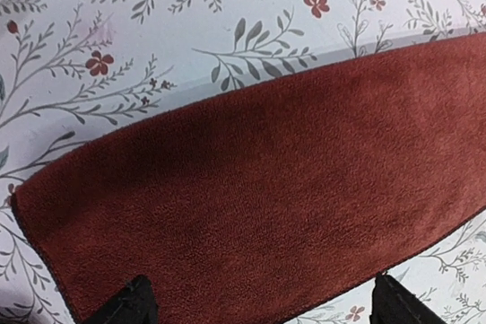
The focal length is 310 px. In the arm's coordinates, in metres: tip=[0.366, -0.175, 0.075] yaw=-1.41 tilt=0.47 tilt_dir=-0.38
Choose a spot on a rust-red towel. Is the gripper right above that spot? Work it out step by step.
Rust-red towel: at (260, 199)
Spot straight below the gripper: (233, 232)
Offset right in the picture: about 0.015 m
Offset up in the picture: about 0.017 m
Picture right, in the arm's axes = (cos(yaw), sin(yaw)) = (cos(-1.41), sin(-1.41)) = (0.160, -0.987)
Picture up, in the arm's axes = (-sin(yaw), cos(yaw)) = (0.987, 0.160)
Move = offset right * picture right + offset up * picture up = 0.015 * (0.160, -0.987) + 0.017 * (0.987, 0.160) = (0.019, -0.012) m
New position = tip + move = (0.366, -0.175) + (0.019, -0.012) = (0.385, -0.187) m
Length of the move = sqrt(0.019^2 + (-0.012)^2) = 0.022 m
Lined up (within 0.02 m)? 0.022 >= 0.02, so no
